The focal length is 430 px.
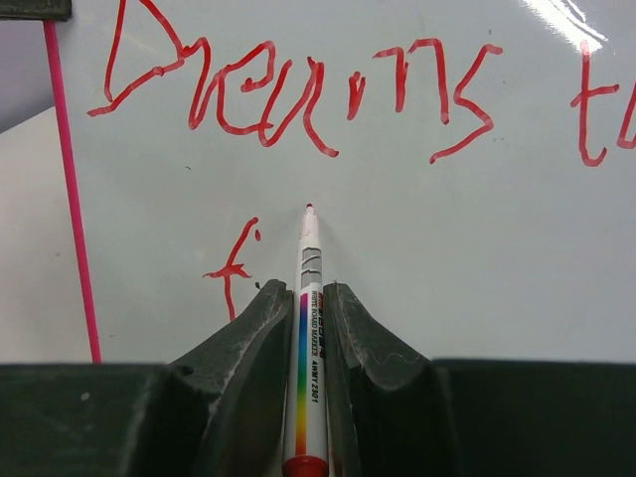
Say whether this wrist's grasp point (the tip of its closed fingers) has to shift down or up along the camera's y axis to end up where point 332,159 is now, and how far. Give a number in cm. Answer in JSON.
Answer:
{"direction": "up", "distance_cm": 5.6}

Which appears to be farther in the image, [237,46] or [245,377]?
[237,46]

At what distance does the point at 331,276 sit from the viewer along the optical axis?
0.734 feet

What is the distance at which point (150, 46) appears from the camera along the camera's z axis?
20.2 centimetres

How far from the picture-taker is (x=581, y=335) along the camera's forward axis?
216 mm

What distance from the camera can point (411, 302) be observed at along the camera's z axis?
0.729 ft

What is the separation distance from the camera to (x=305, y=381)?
0.109 metres

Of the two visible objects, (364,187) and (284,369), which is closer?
(284,369)

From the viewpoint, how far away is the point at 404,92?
7.58 inches

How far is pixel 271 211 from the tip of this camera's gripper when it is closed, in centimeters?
7.7

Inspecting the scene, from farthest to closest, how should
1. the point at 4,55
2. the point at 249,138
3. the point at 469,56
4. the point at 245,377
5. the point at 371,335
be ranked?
the point at 4,55
the point at 249,138
the point at 469,56
the point at 371,335
the point at 245,377

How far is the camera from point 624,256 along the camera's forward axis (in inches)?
7.91

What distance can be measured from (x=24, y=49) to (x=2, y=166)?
0.134 meters

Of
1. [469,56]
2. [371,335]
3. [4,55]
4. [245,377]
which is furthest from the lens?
[4,55]

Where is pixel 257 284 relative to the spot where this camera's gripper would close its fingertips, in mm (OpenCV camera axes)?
(-28, 7, 81)

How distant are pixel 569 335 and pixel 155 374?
234 millimetres

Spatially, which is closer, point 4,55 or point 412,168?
point 412,168

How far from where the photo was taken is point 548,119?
0.615 feet

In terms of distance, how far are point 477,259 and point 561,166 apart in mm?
56

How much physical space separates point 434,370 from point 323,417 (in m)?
0.077

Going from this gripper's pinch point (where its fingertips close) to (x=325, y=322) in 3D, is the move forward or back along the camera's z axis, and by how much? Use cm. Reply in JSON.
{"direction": "back", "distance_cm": 2.4}

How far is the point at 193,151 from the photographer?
8.40 inches

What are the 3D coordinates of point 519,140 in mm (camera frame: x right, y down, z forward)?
(90, -44, 192)

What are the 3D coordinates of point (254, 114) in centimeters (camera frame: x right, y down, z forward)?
(-3.0, -5.9, 20.4)

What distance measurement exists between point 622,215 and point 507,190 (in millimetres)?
53

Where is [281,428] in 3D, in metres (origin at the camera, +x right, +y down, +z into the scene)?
(-0.008, 0.042, 0.094)

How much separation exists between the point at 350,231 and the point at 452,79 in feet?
0.273
